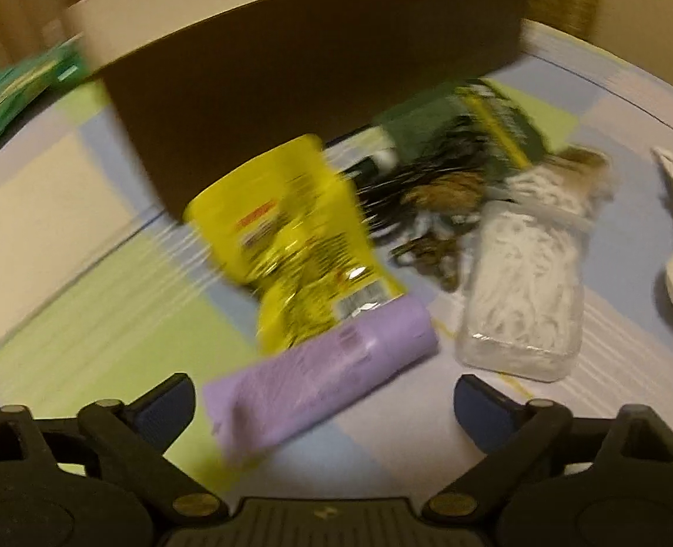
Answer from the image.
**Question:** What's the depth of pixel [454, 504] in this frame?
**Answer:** roughly 61 mm

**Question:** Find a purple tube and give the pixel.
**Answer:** [322, 369]

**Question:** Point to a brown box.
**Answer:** [311, 74]

